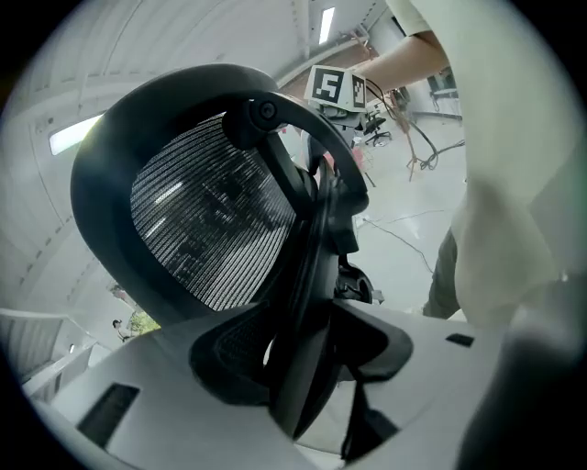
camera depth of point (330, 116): 0.202 metres
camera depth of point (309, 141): 0.268 metres
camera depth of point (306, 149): 0.285 metres
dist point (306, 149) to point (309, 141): 0.020 metres
